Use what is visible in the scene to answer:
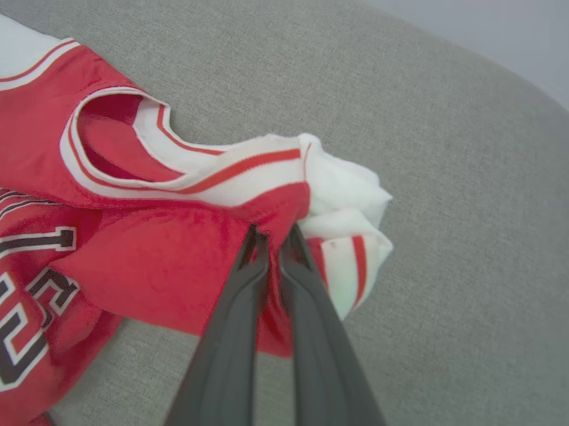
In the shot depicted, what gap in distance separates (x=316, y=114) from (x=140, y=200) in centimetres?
15.2

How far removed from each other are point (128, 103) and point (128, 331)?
6.03 inches

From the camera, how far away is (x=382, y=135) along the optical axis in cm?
23.9

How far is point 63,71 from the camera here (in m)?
0.197

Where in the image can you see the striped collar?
(177, 183)

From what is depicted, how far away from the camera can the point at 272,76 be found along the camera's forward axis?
235 millimetres

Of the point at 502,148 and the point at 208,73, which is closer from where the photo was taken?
the point at 208,73

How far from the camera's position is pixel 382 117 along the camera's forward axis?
0.802 feet

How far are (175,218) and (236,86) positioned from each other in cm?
13.6

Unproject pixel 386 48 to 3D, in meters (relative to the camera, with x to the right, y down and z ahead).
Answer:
(0.097, -0.159, 0.276)

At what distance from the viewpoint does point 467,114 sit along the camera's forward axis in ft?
0.878

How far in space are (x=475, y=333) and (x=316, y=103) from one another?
0.206 metres

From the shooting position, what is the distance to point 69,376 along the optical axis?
0.145 m

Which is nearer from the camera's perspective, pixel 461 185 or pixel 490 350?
pixel 490 350

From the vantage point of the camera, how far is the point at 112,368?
0.527ft

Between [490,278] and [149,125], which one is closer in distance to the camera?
[149,125]

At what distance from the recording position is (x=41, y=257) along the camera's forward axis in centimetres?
14.3

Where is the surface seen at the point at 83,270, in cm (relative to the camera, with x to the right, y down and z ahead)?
(-9.8, 2.8, 13.6)
